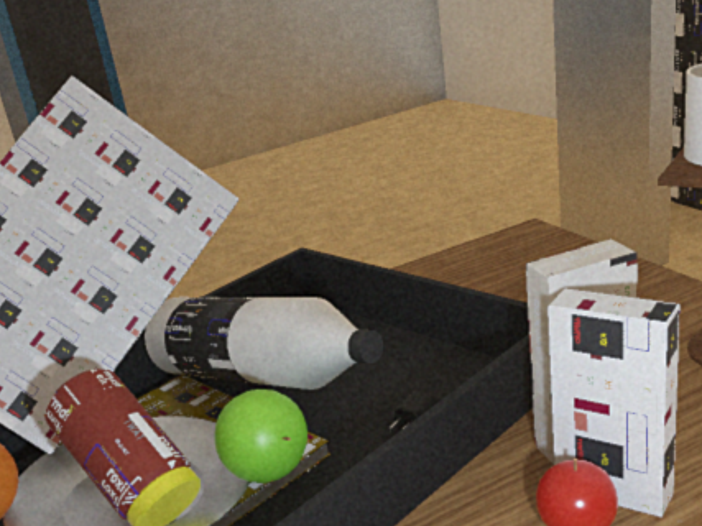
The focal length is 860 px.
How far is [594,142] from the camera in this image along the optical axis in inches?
99.47

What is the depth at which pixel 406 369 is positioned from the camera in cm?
94.9

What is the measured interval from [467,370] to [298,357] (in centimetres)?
22.7

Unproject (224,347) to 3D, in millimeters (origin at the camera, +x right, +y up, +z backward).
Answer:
(-125, -84, -851)

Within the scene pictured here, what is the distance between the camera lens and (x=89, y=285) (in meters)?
0.825

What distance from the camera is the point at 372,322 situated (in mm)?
1064

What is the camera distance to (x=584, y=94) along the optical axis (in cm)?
250.7

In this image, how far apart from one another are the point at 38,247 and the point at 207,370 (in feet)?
0.678

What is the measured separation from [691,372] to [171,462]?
1.728 feet

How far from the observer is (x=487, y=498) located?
0.732 m

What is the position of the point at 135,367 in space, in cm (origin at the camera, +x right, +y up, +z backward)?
(-24.2, -11.8, -97.0)

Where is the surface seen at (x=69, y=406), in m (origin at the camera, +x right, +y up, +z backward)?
(-0.233, -0.119, -0.712)

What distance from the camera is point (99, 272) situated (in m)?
0.829

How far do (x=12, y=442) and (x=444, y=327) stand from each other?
1.571 feet

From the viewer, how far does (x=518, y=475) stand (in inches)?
29.69

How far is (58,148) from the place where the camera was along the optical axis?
83.6 centimetres
